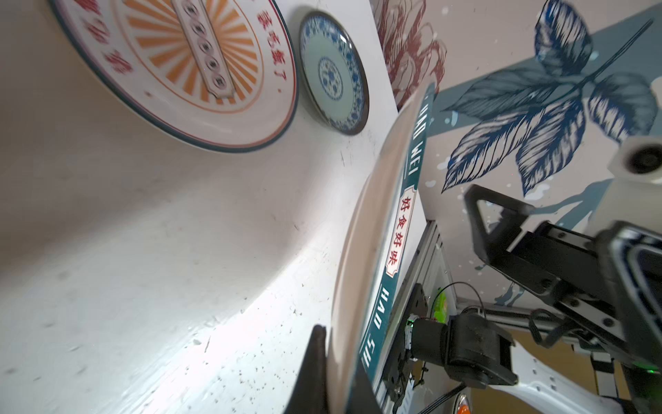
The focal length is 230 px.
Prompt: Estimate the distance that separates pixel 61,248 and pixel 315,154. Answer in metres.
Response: I get 0.22m.

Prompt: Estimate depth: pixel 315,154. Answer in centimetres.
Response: About 29cm.

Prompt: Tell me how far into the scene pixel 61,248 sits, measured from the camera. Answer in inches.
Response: Looks like 5in.

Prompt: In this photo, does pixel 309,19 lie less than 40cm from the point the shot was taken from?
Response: yes

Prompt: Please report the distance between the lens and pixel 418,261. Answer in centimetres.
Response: I'd say 53cm.

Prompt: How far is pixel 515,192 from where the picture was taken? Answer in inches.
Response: About 20in.

